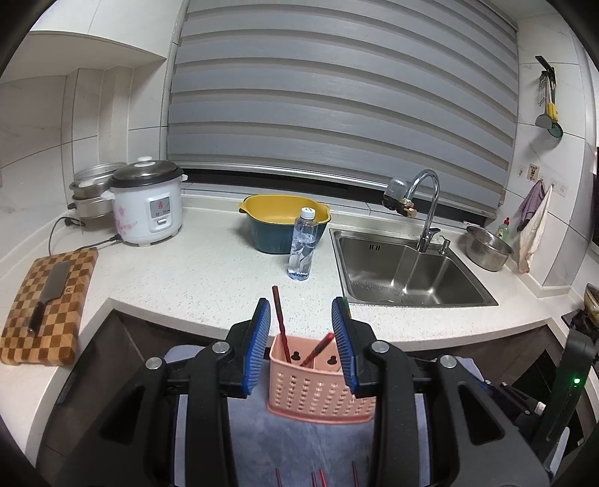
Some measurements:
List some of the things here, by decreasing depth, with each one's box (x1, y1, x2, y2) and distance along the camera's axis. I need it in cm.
stainless steel sink: [331, 229, 498, 307], 92.9 cm
stainless steel pot: [466, 226, 513, 272], 74.2 cm
chrome faucet: [383, 169, 440, 252], 62.7 cm
clear water bottle: [288, 207, 317, 281], 53.9 cm
white rice cooker: [101, 157, 187, 246], 52.1 cm
pink plastic basket: [267, 335, 375, 424], 28.1 cm

